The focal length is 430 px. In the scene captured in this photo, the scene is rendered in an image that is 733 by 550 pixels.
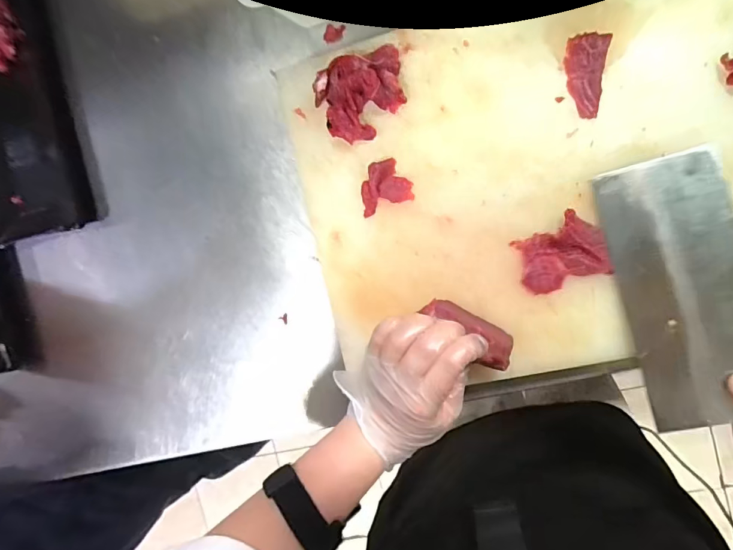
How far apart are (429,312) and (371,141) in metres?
0.15

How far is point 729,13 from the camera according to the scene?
0.29m

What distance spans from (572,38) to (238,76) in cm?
30.8

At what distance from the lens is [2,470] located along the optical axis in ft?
1.74

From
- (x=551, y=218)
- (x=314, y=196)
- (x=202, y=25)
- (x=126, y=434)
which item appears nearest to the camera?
(x=551, y=218)

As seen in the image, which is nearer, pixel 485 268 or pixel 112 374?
pixel 485 268

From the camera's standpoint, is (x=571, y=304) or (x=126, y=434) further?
(x=126, y=434)

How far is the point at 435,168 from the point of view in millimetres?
356

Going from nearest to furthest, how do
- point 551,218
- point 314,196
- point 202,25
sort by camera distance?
1. point 551,218
2. point 314,196
3. point 202,25

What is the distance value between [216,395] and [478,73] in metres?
0.40

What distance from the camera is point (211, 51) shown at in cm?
44.7

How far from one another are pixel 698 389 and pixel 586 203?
16.2 cm

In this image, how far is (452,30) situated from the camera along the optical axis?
33.8 cm

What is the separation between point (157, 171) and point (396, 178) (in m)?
0.26

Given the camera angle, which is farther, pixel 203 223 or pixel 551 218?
pixel 203 223

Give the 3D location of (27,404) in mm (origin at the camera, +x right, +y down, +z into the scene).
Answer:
(-376, 145, 529)

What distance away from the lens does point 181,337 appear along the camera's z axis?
476mm

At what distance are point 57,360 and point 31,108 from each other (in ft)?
0.89

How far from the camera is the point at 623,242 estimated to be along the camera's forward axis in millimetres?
316

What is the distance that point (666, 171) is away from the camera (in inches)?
11.83

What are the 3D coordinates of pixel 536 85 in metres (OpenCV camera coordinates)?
(0.134, -0.148, 0.328)

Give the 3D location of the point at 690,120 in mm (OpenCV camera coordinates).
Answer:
(242, -115, 301)

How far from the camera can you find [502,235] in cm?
34.5
